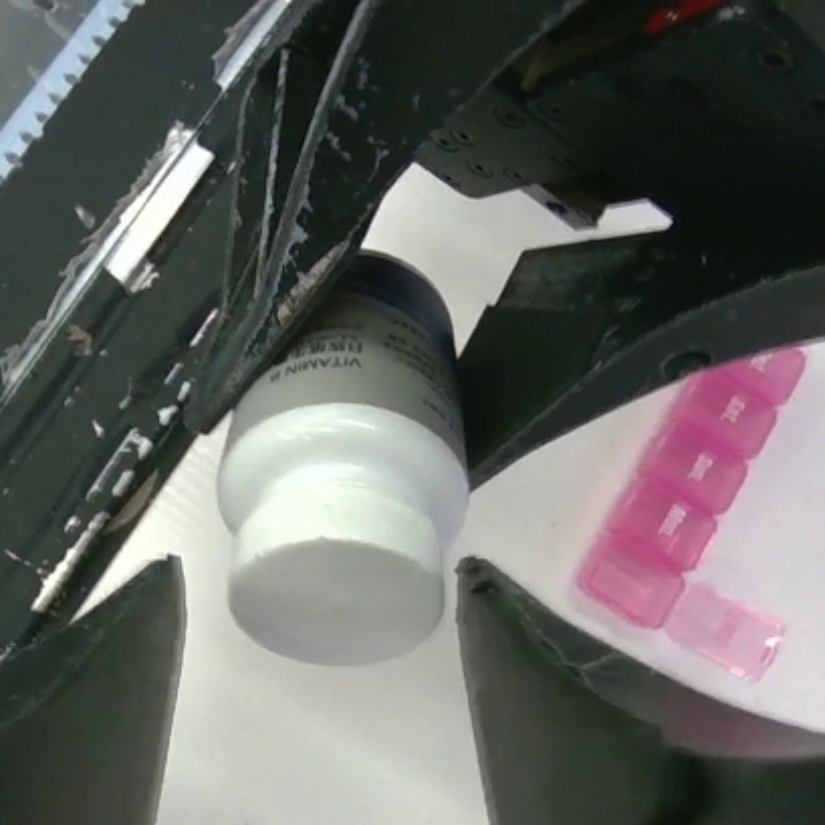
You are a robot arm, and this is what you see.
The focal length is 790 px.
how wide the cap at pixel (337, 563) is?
Roughly 1.4 inches.
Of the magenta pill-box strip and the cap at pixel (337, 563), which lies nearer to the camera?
The cap.
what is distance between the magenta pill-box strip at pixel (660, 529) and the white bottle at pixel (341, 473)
Roughly 9.2 inches.
